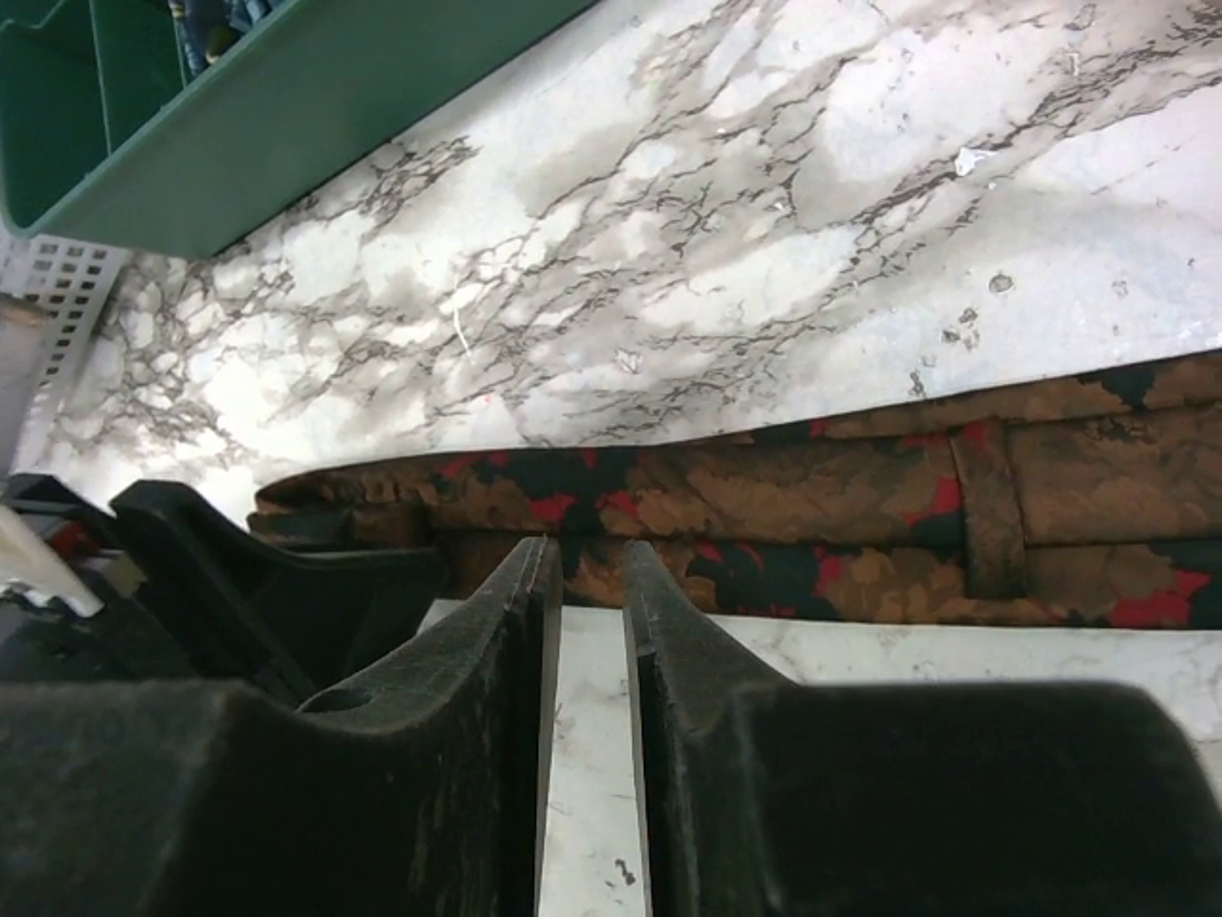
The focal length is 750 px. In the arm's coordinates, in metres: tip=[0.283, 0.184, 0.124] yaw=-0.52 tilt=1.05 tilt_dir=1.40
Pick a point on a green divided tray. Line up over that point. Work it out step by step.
Green divided tray: pixel (125, 153)
Spot straight below the gripper: (762, 547)
Offset right in the image ≈ -0.221 m
Offset up in the image ≈ 0.154 m
Image right, in the arm's axes = (cos(yaw), sin(yaw)) = (cos(-0.52), sin(-0.52)) = (0.868, -0.497)
Image up, in the arm's axes = (-sin(yaw), cos(yaw)) = (0.497, 0.868)
Move = offset right × image right + offset up × image up = -0.221 × (0.868, -0.497) + 0.154 × (0.497, 0.868) = (-0.115, 0.244) m
Target = tip + move = (0.283, 0.184) + (-0.115, 0.244) = (0.168, 0.428) m
Length of the move = √((-0.115)² + 0.244²) = 0.270 m
Lined up before moving (within 0.02 m)? 0.270 ≥ 0.02, so no
